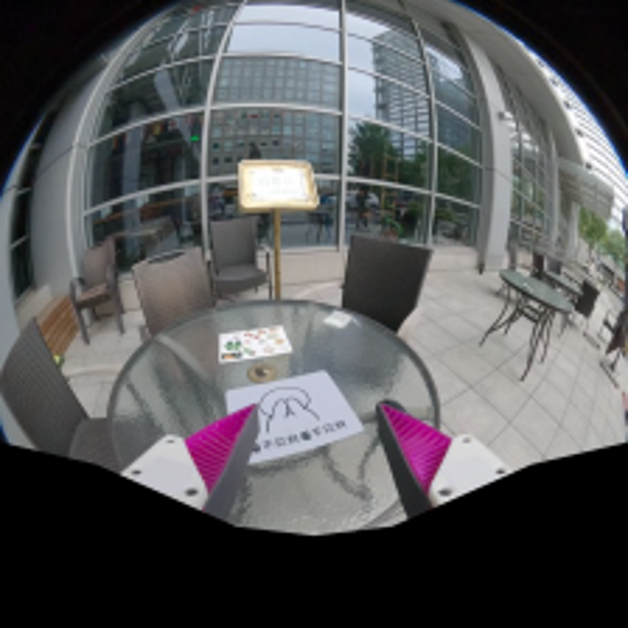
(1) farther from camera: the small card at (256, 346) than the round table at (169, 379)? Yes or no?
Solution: yes
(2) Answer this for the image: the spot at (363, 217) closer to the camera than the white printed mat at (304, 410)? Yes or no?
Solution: no
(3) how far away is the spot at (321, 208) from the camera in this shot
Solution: roughly 3.154 m
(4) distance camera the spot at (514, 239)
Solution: roughly 4.202 m
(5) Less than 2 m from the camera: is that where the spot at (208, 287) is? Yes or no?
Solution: yes
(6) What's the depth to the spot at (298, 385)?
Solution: roughly 0.591 m
